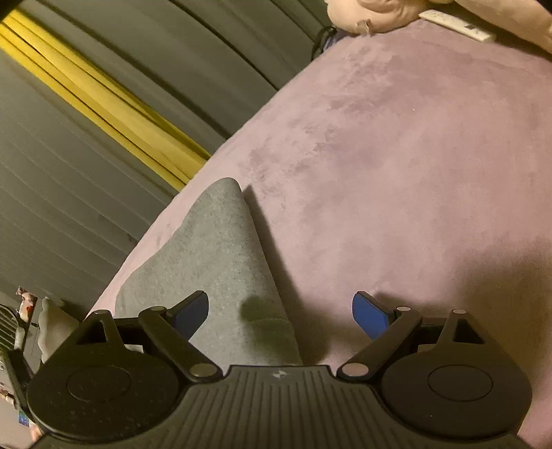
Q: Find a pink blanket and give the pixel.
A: [397, 155]
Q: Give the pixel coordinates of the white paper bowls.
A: not in view
